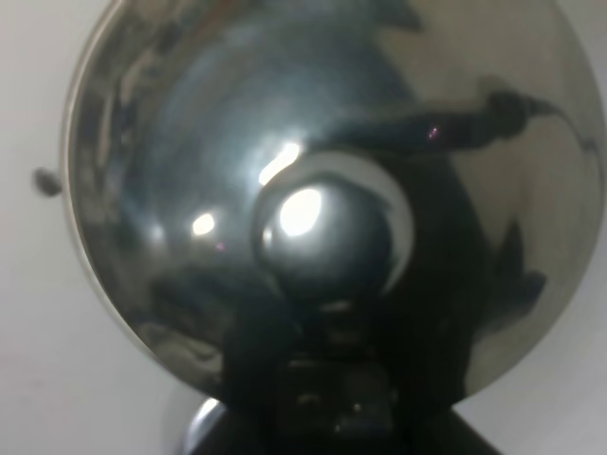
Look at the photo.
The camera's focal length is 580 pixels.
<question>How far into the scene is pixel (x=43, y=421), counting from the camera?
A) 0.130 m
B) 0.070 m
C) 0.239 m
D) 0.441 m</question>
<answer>C) 0.239 m</answer>
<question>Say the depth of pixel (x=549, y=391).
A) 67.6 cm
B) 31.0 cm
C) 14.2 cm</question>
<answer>B) 31.0 cm</answer>
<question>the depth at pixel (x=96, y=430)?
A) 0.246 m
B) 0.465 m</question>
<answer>A) 0.246 m</answer>
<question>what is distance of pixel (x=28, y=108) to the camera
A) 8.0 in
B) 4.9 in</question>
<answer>A) 8.0 in</answer>
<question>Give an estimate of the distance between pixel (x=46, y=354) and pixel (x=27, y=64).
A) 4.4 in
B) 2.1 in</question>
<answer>A) 4.4 in</answer>
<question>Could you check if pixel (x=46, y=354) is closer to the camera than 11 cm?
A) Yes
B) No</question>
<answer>B) No</answer>
